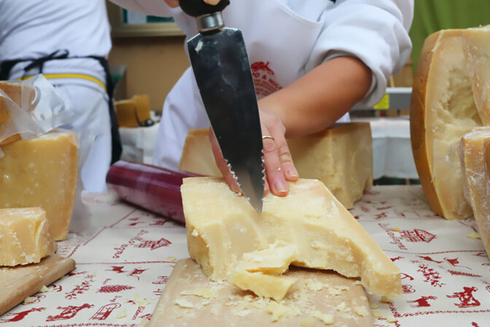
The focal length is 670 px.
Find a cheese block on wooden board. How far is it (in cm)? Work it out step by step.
Pixel: (284, 225)
Opposite edges: (185, 210), (397, 269)
Size in pixels = √((397 - 185)² + (269 - 210)²) = 220 px
Actual size ≈ 22.5 cm
Distance = focal length × actual size / size in pixels = 670 × 22.5 / 220 = 68.5 cm
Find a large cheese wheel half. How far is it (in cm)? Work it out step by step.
Pixel: (442, 120)
Opposite edges: (442, 31), (444, 217)
Size in pixels = √((444 - 442)² + (217 - 31)²) = 186 px
Actual size ≈ 24.8 cm
Distance = focal length × actual size / size in pixels = 670 × 24.8 / 186 = 89.3 cm
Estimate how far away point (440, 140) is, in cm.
89.6
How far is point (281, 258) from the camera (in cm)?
65.3
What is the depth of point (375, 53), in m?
0.91
